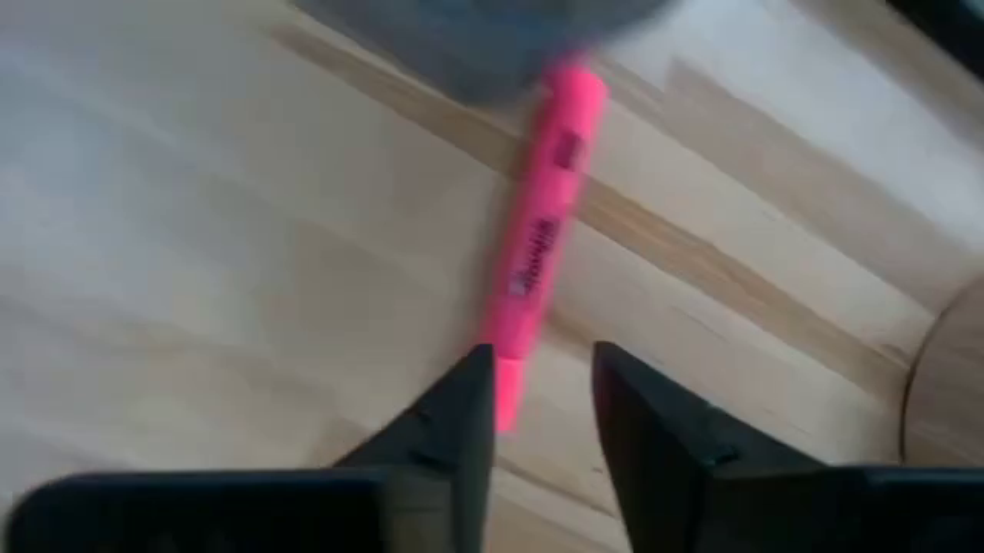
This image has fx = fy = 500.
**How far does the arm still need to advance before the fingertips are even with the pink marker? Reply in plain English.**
6.4 centimeters more.

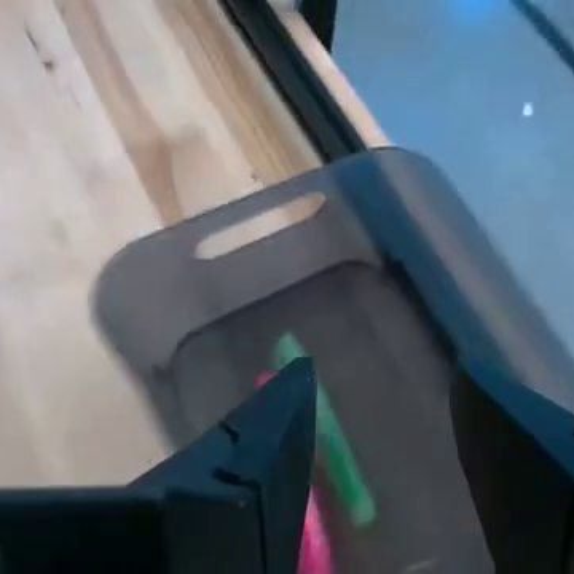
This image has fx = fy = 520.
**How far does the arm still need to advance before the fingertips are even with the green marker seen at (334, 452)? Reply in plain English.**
9.1 centimeters more.

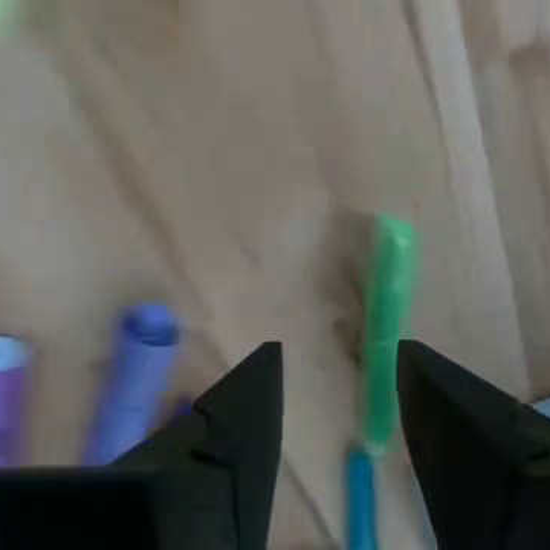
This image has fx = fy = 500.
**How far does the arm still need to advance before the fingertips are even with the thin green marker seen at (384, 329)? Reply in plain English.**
4.0 centimeters more.

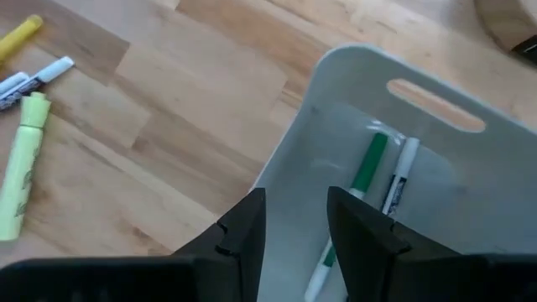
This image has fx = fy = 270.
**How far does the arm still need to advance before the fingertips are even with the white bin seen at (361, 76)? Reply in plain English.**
7.5 centimeters more.

